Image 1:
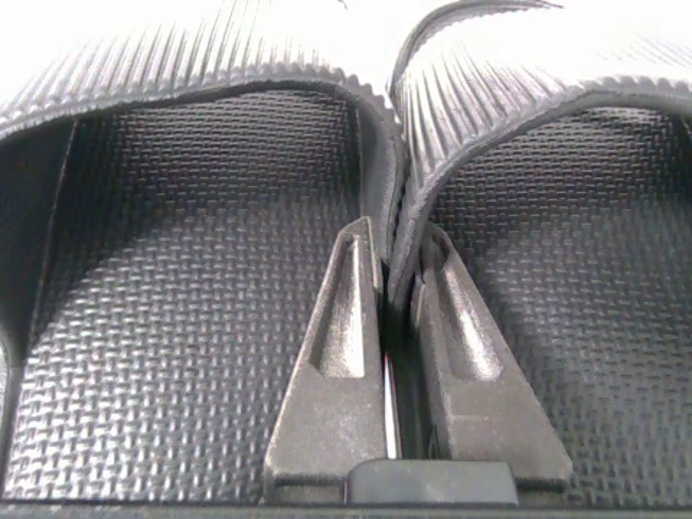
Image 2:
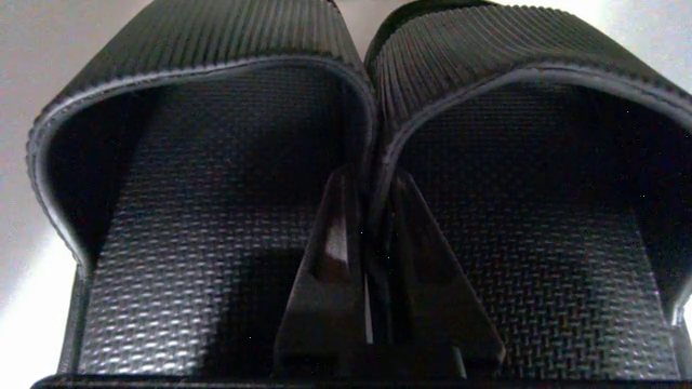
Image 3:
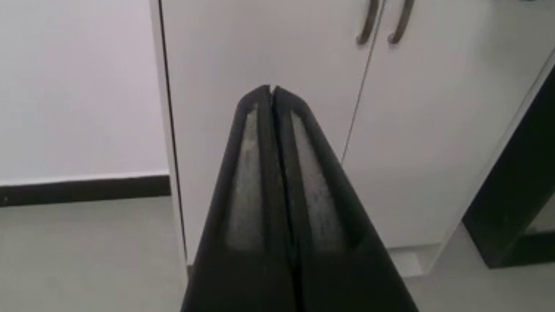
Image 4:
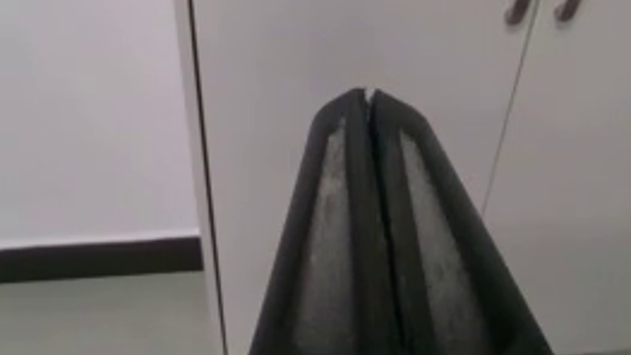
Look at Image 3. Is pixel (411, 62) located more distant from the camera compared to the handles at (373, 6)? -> Yes.
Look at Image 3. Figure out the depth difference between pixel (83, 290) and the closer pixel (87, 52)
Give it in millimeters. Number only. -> 166
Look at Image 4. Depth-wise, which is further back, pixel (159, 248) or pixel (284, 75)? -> pixel (159, 248)
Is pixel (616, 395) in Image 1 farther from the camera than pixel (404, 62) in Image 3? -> No.
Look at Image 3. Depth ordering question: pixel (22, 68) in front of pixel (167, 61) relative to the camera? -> No.
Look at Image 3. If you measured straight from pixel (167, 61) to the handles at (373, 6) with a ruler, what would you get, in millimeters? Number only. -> 244
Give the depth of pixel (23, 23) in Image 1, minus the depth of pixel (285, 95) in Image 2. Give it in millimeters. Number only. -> 191
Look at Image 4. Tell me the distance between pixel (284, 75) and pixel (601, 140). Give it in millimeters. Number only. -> 305
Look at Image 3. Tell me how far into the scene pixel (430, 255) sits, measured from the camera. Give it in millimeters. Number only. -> 1088
